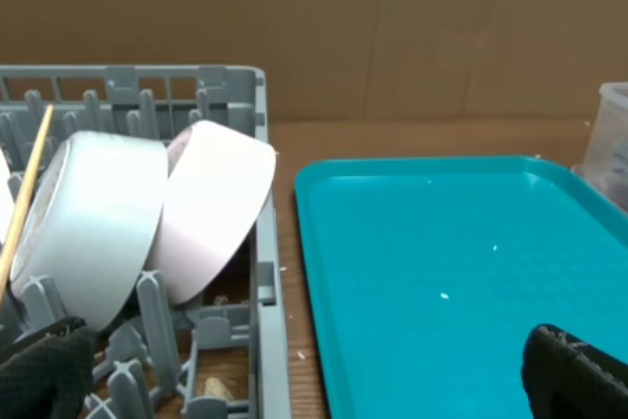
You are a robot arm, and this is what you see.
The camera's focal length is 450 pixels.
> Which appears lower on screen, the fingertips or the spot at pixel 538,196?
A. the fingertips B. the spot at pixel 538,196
A
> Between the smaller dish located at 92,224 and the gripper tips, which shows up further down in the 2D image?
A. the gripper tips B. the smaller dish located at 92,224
A
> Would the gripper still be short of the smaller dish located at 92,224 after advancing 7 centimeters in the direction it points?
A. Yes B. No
A
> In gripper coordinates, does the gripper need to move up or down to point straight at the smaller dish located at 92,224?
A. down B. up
A
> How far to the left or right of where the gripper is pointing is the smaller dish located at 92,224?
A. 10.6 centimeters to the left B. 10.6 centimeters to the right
A
